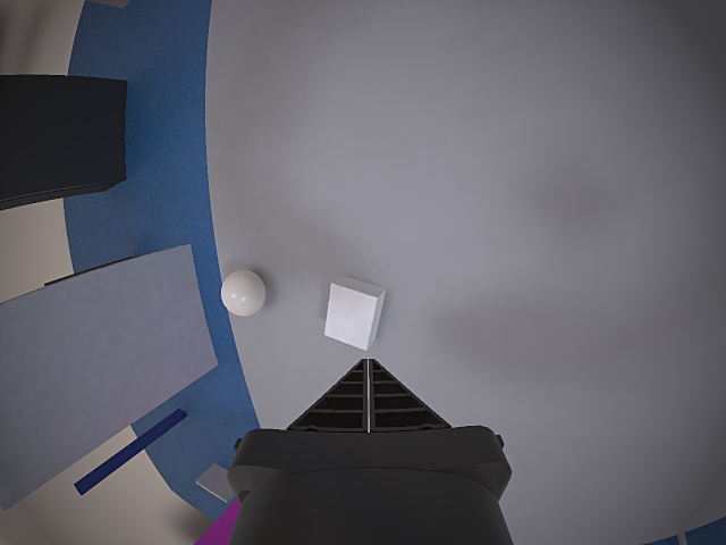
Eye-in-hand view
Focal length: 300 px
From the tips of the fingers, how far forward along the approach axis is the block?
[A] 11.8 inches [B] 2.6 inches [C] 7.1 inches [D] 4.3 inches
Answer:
[B] 2.6 inches
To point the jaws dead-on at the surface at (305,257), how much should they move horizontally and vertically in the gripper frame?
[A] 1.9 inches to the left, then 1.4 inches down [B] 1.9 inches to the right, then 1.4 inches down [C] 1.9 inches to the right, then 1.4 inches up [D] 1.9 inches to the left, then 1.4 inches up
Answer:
[D] 1.9 inches to the left, then 1.4 inches up
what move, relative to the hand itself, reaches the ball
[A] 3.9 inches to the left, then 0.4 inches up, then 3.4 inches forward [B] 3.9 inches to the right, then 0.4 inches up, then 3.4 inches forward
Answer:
[A] 3.9 inches to the left, then 0.4 inches up, then 3.4 inches forward
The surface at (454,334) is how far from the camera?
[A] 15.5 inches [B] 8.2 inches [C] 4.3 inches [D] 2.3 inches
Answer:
[B] 8.2 inches
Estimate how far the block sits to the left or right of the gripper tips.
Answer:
0.4 inches to the left
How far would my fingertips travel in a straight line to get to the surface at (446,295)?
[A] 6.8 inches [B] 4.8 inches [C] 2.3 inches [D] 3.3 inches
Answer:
[D] 3.3 inches
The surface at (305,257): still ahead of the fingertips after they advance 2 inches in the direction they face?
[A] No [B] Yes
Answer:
[B] Yes
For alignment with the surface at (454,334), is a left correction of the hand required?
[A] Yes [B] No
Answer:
[B] No
